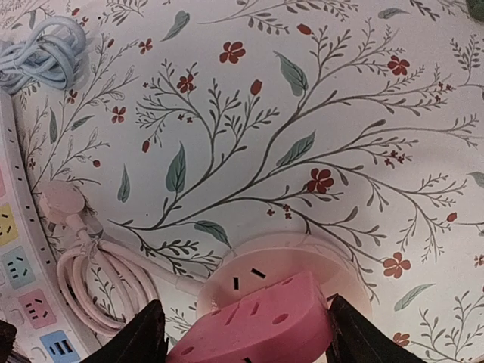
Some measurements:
If I pad the canvas so the power strip at (x=51, y=336) ends up centred, which side needs no padding, left or right? right
Which direction, right or left in the image, do you nudge the power strip at (x=51, y=336) to move it nearer the bright pink plug at (x=280, y=324)? right
Would the bright pink plug at (x=280, y=324) take up more of the picture if it were relocated to the power strip at (x=51, y=336)'s position? no
